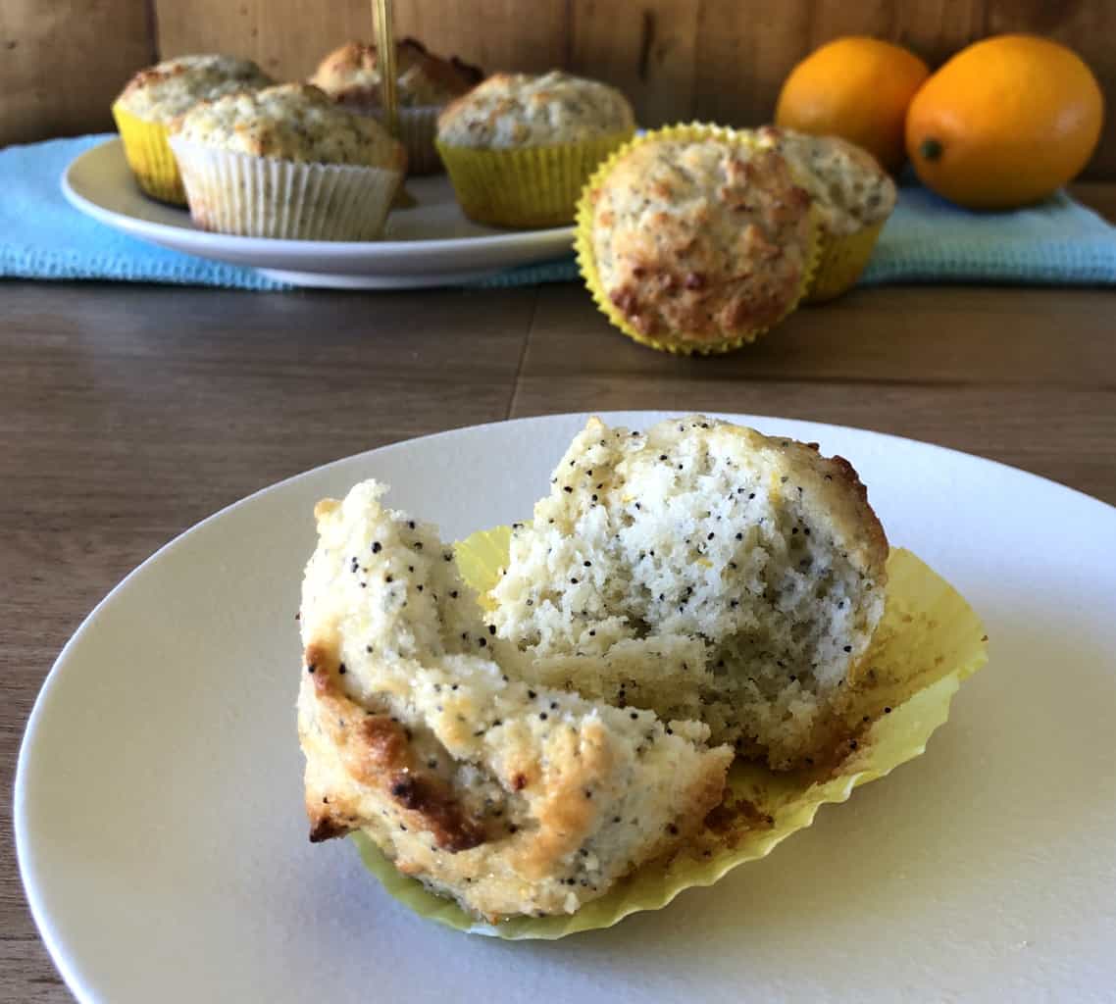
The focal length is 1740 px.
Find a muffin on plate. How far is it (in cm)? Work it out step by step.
Position in the image: (583, 662)
Edge pixels: (307, 791), (879, 524)
Span in the image = √((879 − 307)² + (791 − 524)²) = 631 px
True span ≈ 10.1 cm
Depth = focal length × true span ÷ span in the image = 1740 × 10.1 ÷ 631 = 27.9 cm
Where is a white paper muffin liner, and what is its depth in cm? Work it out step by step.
Position in the image: (283, 194)
Edge pixels: (183, 183), (388, 208)
Span in the image = √((388 − 183)² + (208 − 183)²) = 207 px
True span ≈ 6.0 cm
Depth = focal length × true span ÷ span in the image = 1740 × 6.0 ÷ 207 = 50.4 cm
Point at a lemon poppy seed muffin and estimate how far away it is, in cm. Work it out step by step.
Position in the image: (472, 735)
Edge pixels: (305, 591), (633, 869)
Span in the image = √((633 − 305)² + (869 − 591)²) = 430 px
True span ≈ 6.6 cm
Depth = focal length × true span ÷ span in the image = 1740 × 6.6 ÷ 430 = 26.7 cm
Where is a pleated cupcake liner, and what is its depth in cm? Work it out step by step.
Position in the image: (591, 266)
Edge pixels: (609, 156), (748, 344)
Span in the image = √((748 − 609)² + (344 − 156)²) = 234 px
True span ≈ 6.2 cm
Depth = focal length × true span ÷ span in the image = 1740 × 6.2 ÷ 234 = 46.1 cm
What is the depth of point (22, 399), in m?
0.439
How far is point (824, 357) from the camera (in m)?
0.472
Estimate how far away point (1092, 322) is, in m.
0.502
